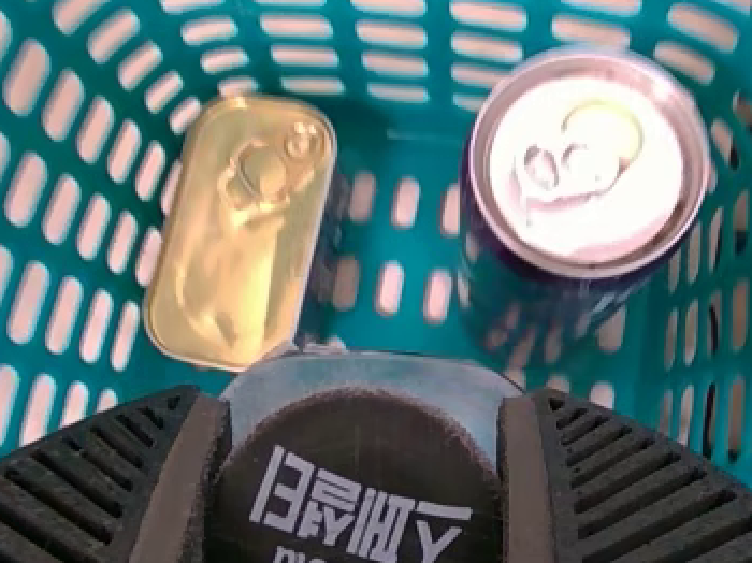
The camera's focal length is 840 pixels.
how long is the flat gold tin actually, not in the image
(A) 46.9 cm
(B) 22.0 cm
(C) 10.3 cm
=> (C) 10.3 cm
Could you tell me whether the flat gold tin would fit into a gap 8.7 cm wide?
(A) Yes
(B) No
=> (A) Yes
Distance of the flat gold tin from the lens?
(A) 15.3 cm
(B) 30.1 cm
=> (B) 30.1 cm
